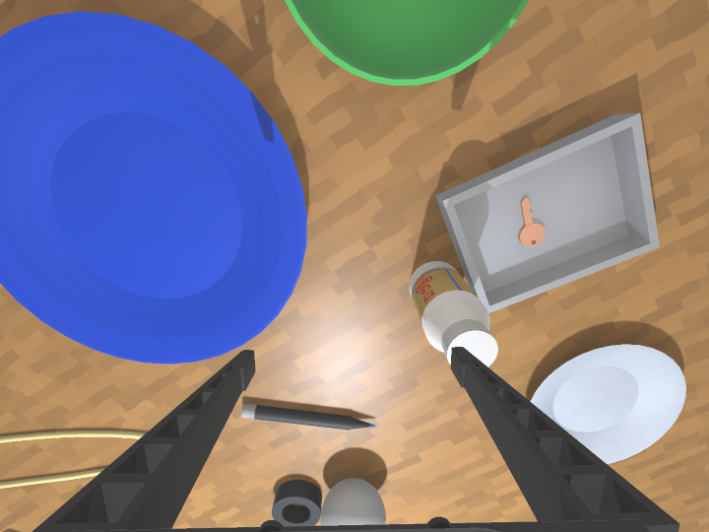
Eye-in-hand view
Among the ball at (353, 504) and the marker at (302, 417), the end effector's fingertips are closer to the marker.
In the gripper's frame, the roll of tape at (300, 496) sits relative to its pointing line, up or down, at 23.0 cm down.
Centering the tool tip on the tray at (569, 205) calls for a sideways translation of 17.0 cm right.
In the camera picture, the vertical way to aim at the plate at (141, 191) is up.
